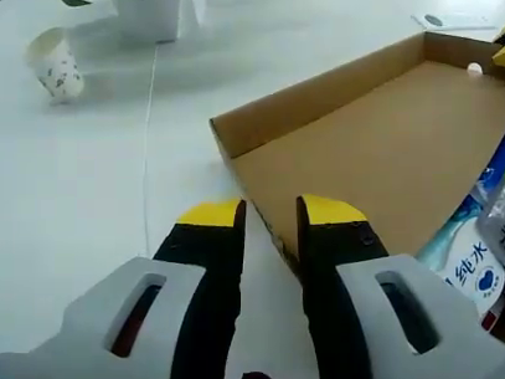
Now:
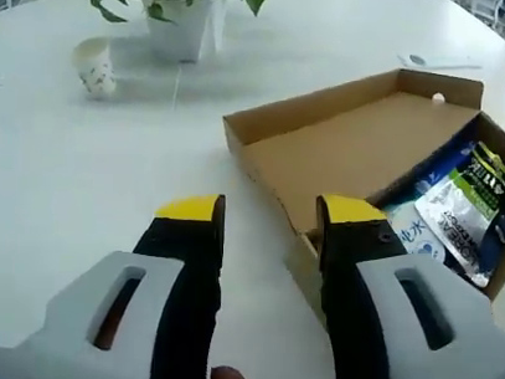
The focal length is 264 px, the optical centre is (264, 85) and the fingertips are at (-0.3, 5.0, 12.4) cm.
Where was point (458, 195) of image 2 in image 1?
out of view
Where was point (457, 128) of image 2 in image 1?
out of view
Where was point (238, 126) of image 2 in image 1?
[228, 131]
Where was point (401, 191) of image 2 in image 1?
[459, 206]
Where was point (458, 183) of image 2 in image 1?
out of view
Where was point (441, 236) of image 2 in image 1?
[502, 257]
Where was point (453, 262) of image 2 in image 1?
out of view
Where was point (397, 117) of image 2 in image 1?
[434, 97]
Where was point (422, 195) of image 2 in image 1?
[480, 207]
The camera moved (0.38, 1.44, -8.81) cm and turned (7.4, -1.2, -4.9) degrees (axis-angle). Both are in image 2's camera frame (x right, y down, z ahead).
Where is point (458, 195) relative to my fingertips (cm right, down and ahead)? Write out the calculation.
Same point in image 1: out of view, so can't triangulate
Depth ≈ 19.2 cm
Right of the camera ≈ 19.3 cm
Down from the camera ≈ 11.0 cm
From the fingertips = (right, down, depth) − fingertips = (19.3, 11.0, 19.2) − (-0.3, 5.0, 12.4) = (19.6, 6.0, 6.8) cm
Would the fingertips close on that exact spot? no
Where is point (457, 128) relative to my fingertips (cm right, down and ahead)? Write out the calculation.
Same point in image 1: out of view, so can't triangulate
Depth ≈ 23.9 cm
Right of the camera ≈ 22.0 cm
Down from the camera ≈ 5.0 cm
From the fingertips = (right, down, depth) − fingertips = (22.0, 5.0, 23.9) − (-0.3, 5.0, 12.4) = (22.3, 0.0, 11.5) cm
Would the fingertips close on that exact spot? no
